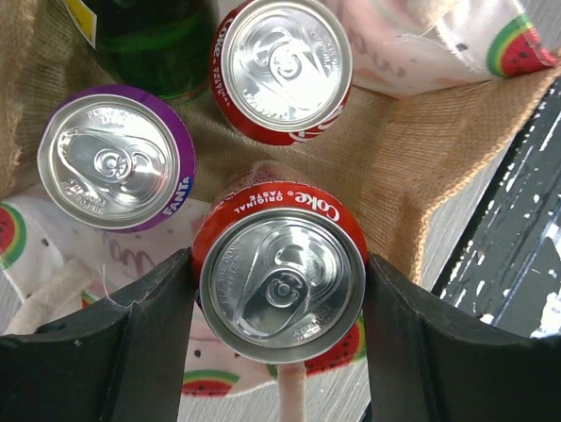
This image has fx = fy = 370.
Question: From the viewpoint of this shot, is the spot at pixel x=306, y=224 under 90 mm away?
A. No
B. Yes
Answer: A. No

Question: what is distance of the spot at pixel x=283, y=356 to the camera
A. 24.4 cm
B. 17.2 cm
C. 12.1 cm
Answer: C. 12.1 cm

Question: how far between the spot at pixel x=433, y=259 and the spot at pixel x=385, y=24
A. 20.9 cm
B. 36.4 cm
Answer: A. 20.9 cm

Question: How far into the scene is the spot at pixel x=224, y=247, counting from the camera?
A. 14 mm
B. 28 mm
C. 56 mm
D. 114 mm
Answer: D. 114 mm

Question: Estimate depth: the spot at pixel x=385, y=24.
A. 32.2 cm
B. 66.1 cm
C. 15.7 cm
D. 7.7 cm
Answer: C. 15.7 cm

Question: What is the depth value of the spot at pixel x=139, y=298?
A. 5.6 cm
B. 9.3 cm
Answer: B. 9.3 cm

